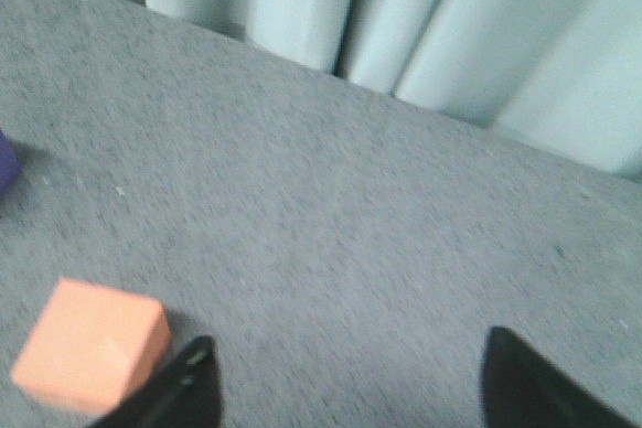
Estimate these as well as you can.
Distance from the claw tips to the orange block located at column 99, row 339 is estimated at 0.23 m.
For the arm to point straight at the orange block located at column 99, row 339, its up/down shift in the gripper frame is 0.09 m down.
